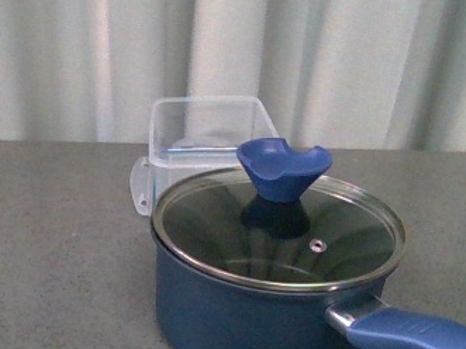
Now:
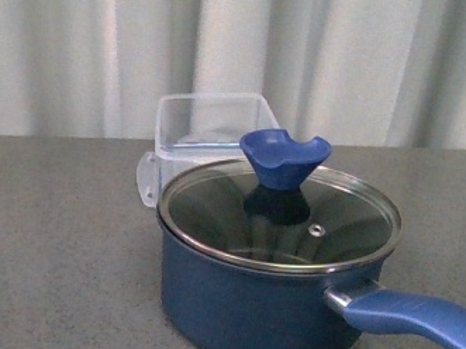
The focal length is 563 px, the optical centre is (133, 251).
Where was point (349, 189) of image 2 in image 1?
[350, 198]
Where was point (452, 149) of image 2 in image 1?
[453, 152]
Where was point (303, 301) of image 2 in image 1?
[303, 320]
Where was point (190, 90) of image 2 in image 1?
[185, 92]
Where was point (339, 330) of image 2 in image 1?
[342, 348]
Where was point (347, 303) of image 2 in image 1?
[349, 322]
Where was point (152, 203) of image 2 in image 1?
[146, 211]
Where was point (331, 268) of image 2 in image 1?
[333, 286]
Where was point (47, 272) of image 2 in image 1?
[37, 285]
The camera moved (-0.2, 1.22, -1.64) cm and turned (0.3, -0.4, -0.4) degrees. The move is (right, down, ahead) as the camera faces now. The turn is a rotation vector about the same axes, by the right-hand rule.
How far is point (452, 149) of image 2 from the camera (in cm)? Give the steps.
Match in image 1: (453, 152)
Lens distortion: small
With the camera's turn undone = (453, 152) rotated by (-0.3, 0.4, 0.4) degrees = (459, 157)
Parallax in y = 157 − 149 = 8 px, too small to triangulate
Depth ≈ 74.0 cm
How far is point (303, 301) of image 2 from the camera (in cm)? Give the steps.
Match in image 1: (303, 320)
Lens distortion: small
With the camera's turn undone = (303, 320) rotated by (-0.3, 0.4, 0.4) degrees = (307, 324)
Parallax in y = 324 − 301 = 23 px
Pixels from centre = 324 − 251 = 73 px
Depth = (focal length × move down − pixels from centre × move ahead) ÷ parallax = (563 × 1.22 − 73 × (-1.64)) ÷ 23 = (686.86 − (-119.72)) ÷ 23 = 806.58 ÷ 23 = 35.1 cm
